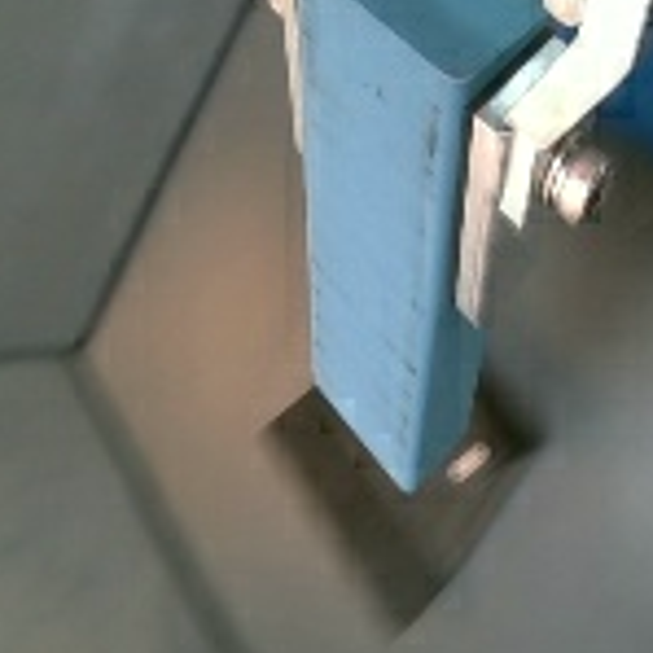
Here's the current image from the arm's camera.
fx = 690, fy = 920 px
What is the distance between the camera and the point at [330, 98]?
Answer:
14 centimetres.
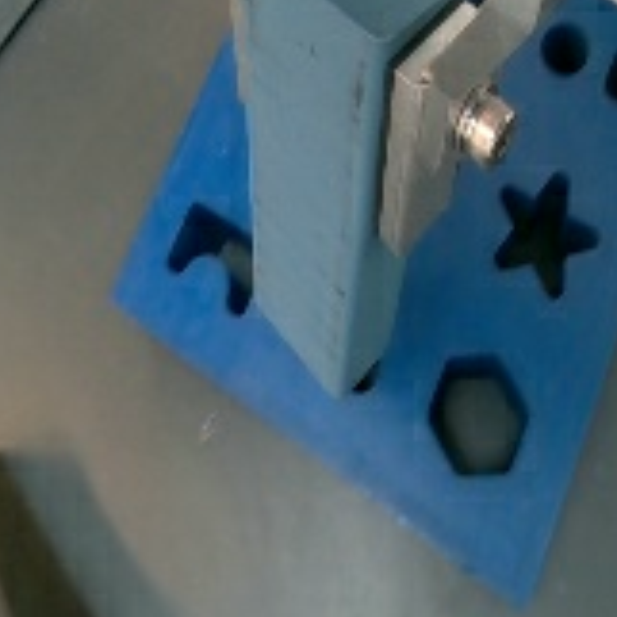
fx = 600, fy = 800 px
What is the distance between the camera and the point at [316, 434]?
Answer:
28 centimetres.
